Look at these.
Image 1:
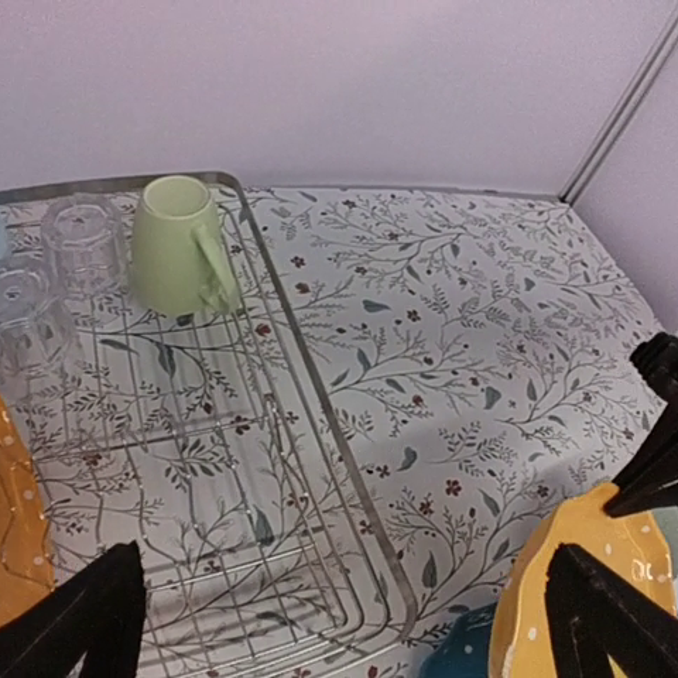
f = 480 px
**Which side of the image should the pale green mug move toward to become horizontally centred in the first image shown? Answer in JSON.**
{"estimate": "right"}

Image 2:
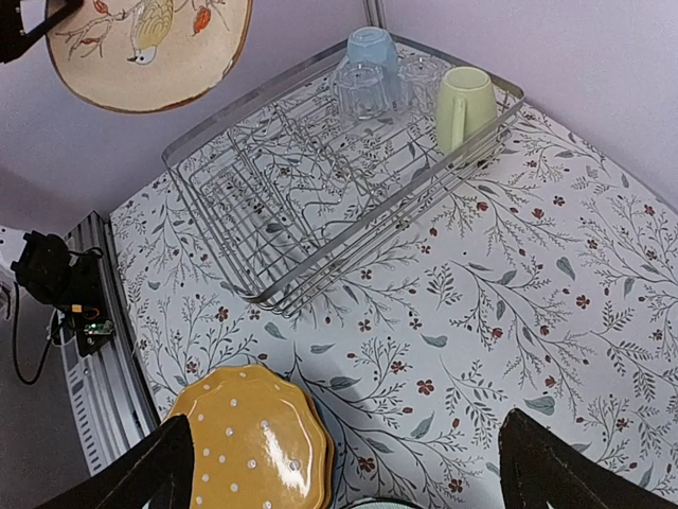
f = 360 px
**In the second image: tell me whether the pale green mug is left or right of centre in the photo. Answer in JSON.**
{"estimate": "right"}

